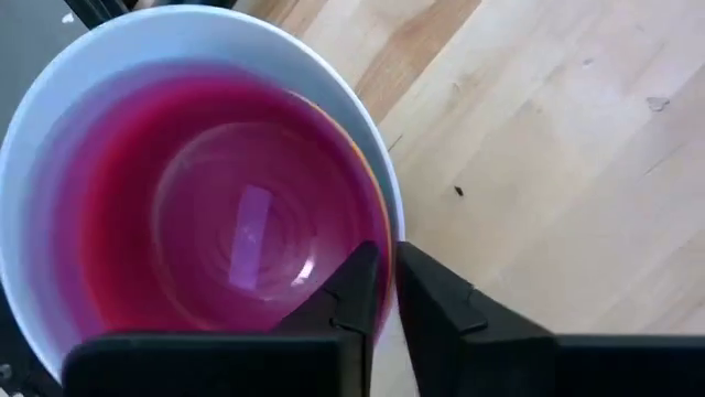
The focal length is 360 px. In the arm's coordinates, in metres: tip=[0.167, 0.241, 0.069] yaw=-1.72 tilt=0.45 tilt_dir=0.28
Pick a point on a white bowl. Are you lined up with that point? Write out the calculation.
White bowl: at (66, 110)
Where the gripper would land: (404, 249)
Error right in the image ≈ -0.105 m
Error up in the image ≈ 0.051 m
Image right, in the arm's axes = (cos(yaw), sin(yaw)) = (cos(-1.72), sin(-1.72)) = (-0.149, -0.989)
Image up, in the arm's axes = (-sin(yaw), cos(yaw)) = (0.989, -0.149)
Move = error right × image right + error up × image up = -0.105 × (-0.149, -0.989) + 0.051 × (0.989, -0.149) = (0.066, 0.096) m
New position = tip + move = (0.167, 0.241) + (0.066, 0.096) = (0.233, 0.337) m
Length of the move = √(0.066² + 0.096²) = 0.116 m
Lined up (within 0.02 m)? 0.116 ≥ 0.02, so no
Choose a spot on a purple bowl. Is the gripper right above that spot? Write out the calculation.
Purple bowl: at (220, 221)
Where the gripper would land: (404, 249)
Error right in the image ≈ -0.076 m
Error up in the image ≈ 0.014 m
Image right, in the arm's axes = (cos(yaw), sin(yaw)) = (cos(-1.72), sin(-1.72)) = (-0.149, -0.989)
Image up, in the arm's axes = (-sin(yaw), cos(yaw)) = (0.989, -0.149)
Move = error right × image right + error up × image up = -0.076 × (-0.149, -0.989) + 0.014 × (0.989, -0.149) = (0.025, 0.073) m
New position = tip + move = (0.167, 0.241) + (0.025, 0.073) = (0.192, 0.314) m
Length of the move = √(0.025² + 0.073²) = 0.077 m
Lined up (within 0.02 m)? 0.077 ≥ 0.02, so no
